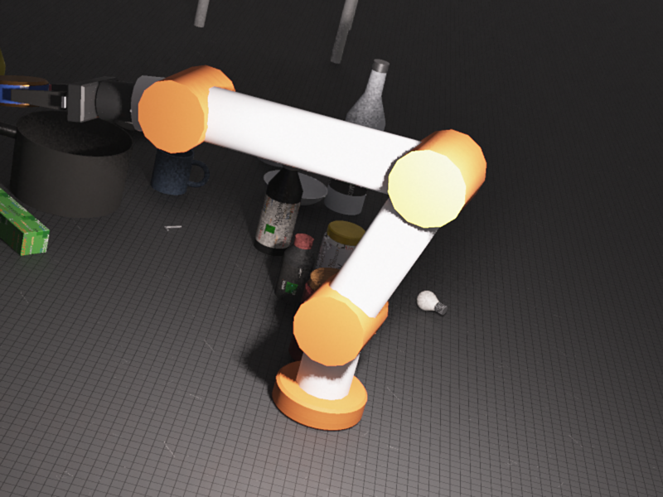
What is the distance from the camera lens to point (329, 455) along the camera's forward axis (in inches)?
64.54

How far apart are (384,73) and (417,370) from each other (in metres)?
0.651

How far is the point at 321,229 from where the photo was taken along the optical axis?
2.301 meters

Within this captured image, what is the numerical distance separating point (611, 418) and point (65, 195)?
96.0 cm

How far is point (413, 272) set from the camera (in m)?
2.231

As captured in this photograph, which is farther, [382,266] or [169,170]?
[169,170]

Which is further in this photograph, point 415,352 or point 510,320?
point 510,320

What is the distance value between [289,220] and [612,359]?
601mm

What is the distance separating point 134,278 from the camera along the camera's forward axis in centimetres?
195.1

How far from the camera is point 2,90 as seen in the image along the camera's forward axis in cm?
170.8

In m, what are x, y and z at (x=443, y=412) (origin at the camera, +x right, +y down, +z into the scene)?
(0.165, 0.241, 1.812)

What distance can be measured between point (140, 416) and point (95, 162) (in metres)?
0.590

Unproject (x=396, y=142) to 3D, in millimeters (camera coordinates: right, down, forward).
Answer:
(83, -135, 1570)

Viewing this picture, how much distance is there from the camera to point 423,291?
82.43 inches

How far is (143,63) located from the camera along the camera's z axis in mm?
2925

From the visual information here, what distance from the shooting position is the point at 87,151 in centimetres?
224.1

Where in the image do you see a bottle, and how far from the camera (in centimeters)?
[295, 269], 198.2 centimeters

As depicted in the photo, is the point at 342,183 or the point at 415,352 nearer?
the point at 415,352
